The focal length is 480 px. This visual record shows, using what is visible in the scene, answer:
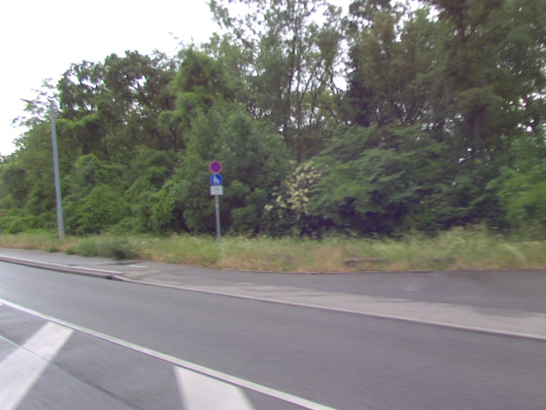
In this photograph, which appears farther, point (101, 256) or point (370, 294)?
point (101, 256)

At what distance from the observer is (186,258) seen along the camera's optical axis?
18.2m

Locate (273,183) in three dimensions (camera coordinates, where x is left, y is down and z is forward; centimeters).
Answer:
(-10, -98, 2311)

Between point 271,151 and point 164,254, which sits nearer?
point 164,254

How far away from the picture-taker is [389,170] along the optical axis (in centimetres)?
2003

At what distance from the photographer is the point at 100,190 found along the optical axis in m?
35.8

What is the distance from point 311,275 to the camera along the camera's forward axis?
13.7 m

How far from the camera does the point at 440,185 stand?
61.0 ft

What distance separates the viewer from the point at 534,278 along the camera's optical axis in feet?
33.7

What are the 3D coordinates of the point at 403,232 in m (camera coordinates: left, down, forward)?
(-5.20, 1.05, 18.36)

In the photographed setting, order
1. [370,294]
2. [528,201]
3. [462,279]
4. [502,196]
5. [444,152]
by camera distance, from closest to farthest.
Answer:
[370,294] → [462,279] → [528,201] → [502,196] → [444,152]

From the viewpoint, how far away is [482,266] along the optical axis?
12787mm

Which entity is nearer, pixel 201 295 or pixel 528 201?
pixel 201 295

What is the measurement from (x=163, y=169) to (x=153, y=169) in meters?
0.68

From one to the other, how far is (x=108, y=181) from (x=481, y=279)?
111 feet

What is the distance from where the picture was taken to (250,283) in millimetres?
12423

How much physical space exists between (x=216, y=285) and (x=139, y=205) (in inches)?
798

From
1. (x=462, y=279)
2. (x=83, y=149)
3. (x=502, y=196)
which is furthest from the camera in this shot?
(x=83, y=149)

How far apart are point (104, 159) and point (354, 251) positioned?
42147 mm

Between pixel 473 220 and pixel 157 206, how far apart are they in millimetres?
17658

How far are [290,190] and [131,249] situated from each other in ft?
23.7

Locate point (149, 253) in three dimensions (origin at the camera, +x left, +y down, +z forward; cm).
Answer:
(498, 196, 2040)

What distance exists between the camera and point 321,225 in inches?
860
